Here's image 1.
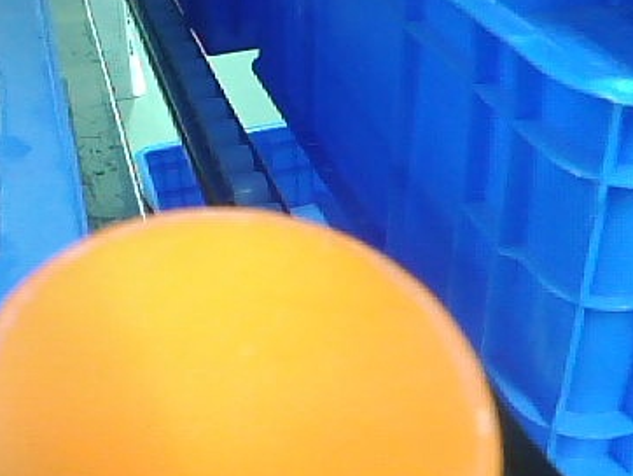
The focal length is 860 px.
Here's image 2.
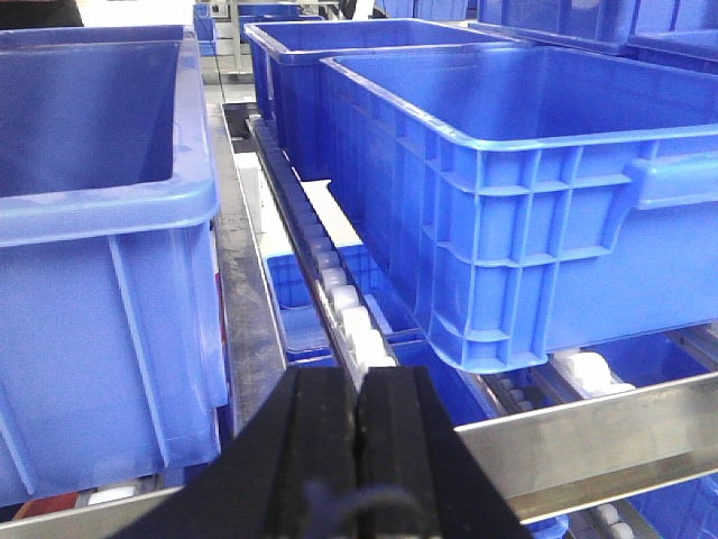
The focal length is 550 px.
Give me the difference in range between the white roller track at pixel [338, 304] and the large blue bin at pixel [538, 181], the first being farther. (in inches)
4.4
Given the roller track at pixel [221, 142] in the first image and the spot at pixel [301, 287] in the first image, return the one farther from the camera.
roller track at pixel [221, 142] in the first image
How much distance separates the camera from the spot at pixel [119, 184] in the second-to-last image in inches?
18.5
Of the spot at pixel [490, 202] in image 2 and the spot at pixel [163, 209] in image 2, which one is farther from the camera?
spot at pixel [490, 202] in image 2
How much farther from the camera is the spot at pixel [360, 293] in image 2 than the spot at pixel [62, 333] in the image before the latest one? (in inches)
15.0
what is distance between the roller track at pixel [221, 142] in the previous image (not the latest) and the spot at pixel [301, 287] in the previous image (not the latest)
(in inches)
18.0
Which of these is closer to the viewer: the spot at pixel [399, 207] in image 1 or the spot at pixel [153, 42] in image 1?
spot at pixel [399, 207] in image 1
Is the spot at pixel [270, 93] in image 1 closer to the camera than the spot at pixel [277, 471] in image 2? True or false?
False
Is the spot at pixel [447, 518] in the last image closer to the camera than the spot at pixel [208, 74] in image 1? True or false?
True
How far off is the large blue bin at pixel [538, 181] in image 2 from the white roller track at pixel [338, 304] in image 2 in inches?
7.2
